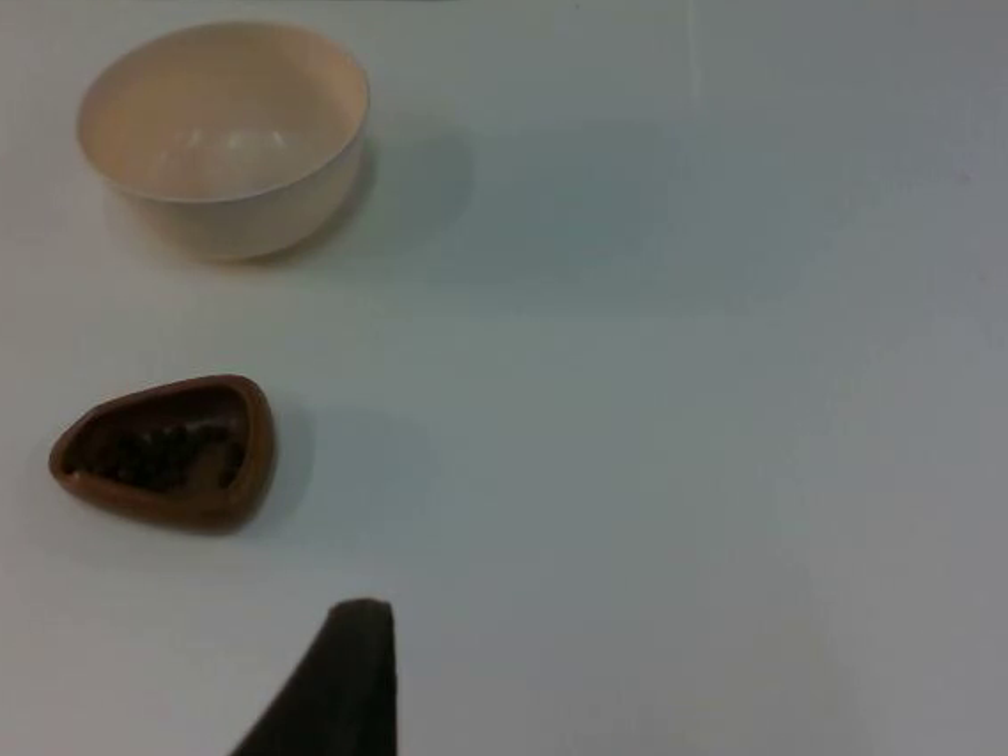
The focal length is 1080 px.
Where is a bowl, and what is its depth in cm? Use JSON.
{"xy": [222, 128], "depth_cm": 60.6}
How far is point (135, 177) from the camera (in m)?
0.573
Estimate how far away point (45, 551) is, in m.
0.456
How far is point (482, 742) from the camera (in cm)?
39.5
